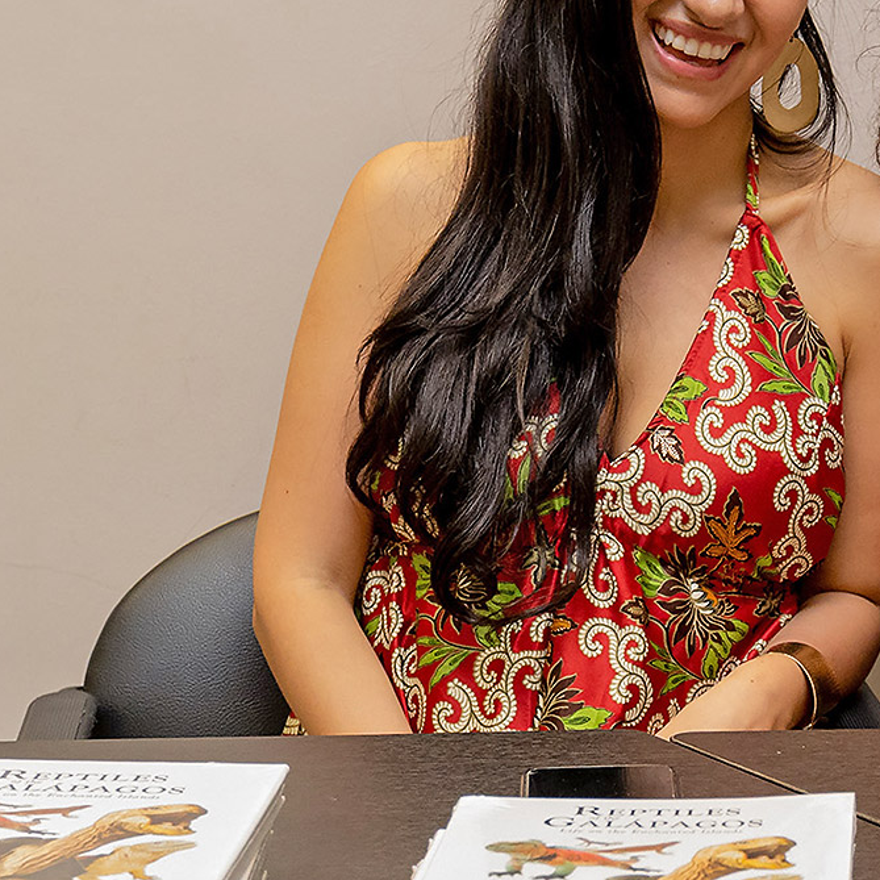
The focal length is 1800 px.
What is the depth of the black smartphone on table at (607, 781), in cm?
118.4
